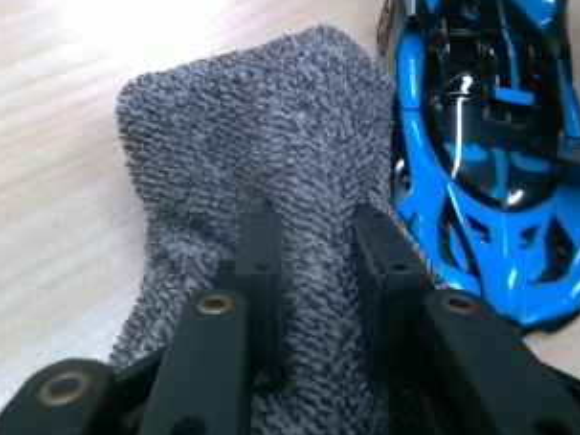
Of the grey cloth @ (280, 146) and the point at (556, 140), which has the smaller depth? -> grey cloth @ (280, 146)
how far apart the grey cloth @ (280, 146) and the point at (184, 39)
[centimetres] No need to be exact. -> 10
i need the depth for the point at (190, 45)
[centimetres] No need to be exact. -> 16
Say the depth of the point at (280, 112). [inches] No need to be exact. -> 4
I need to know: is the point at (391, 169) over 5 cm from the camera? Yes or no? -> yes
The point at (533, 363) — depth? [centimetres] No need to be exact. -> 6
